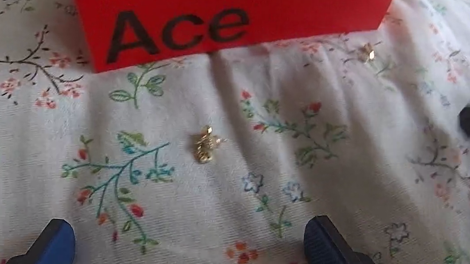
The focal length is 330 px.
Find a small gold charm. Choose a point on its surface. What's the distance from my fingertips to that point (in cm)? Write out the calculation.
Where the fingertips would meet: pixel (190, 212), depth ≈ 13.1 cm
Small gold charm: pixel (206, 144), depth ≈ 13.6 cm
Ahead = object depth − fingertip depth = 13.6 − 13.1 = 0.5 cm
Right of the fingertips ≈ 0.7 cm
Down from the fingertips ≈ -2.8 cm
Total distance = √(ahead² + right² + down²) = √(0.5² + 0.7² + (-2.8)²) = 2.9 cm
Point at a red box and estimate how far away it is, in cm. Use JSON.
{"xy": [157, 10], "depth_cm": 13.7}
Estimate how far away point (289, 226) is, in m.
0.12
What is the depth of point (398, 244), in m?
0.10
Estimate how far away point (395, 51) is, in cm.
17.2
